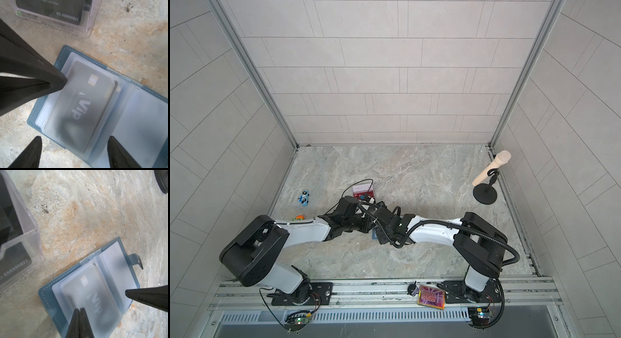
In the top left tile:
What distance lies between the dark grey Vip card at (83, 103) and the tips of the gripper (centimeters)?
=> approx 3.9 cm
